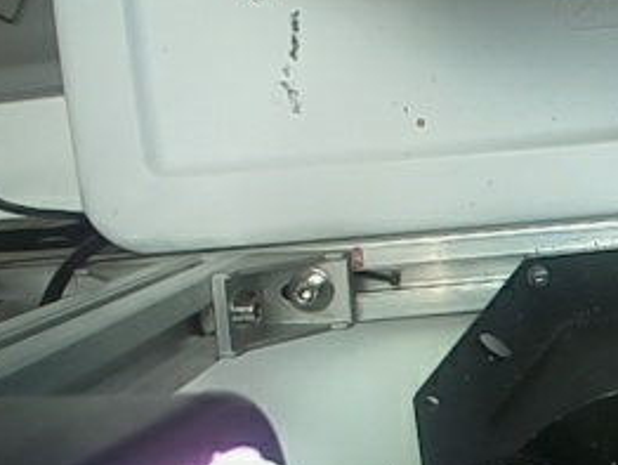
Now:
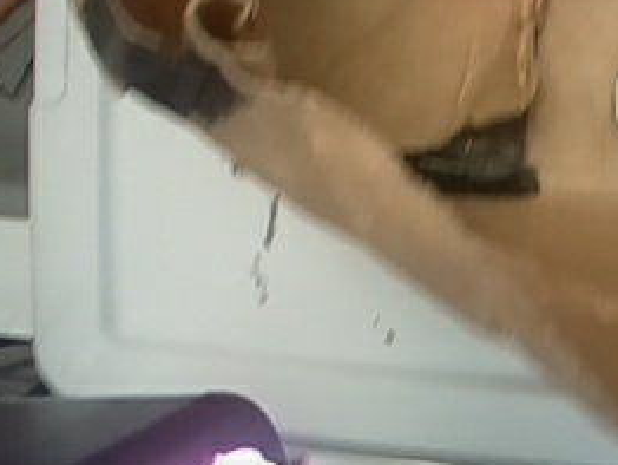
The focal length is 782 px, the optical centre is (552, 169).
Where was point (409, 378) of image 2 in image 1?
[449, 145]
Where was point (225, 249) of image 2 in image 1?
[256, 60]
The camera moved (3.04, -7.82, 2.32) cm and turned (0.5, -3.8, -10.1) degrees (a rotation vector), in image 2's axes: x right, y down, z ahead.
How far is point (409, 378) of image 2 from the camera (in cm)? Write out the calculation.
Same point in image 1: (449, 145)
Lens distortion: small
Without the rotation = (449, 145) rotated by (-0.5, 3.8, 10.1) degrees = (506, 139)
Parallax in y = 139 - 378 = -239 px
Pixels from centre = 139 - 169 = -30 px
Depth = (focal length × move down - pixels from centre × move ahead) / parallax = (782 × (-7.82) - (-30) × 2.32) / (-239) = (-6115.24 - (-69.6)) / (-239) = -6045.64 / (-239) = 25.3 cm
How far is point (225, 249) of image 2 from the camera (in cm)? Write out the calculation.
Same point in image 1: (256, 60)
Lens distortion: small
Without the rotation = (256, 60) rotated by (-0.5, 3.8, 10.1) degrees = (336, 25)
Parallax in y = 25 - 249 = -224 px
Pixels from centre = 25 - 169 = -144 px
Depth = (focal length × move down - pixels from centre × move ahead) / parallax = (782 × (-7.82) - (-144) × 2.32) / (-224) = (-6115.24 - (-334.08)) / (-224) = -5781.16 / (-224) = 25.8 cm
